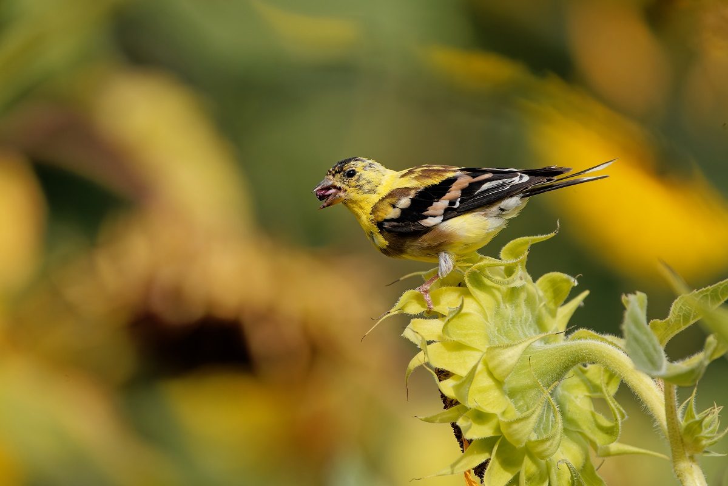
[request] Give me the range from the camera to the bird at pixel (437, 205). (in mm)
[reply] Depth: 424 mm.
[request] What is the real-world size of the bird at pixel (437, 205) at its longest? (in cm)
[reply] That's around 11.8 cm.
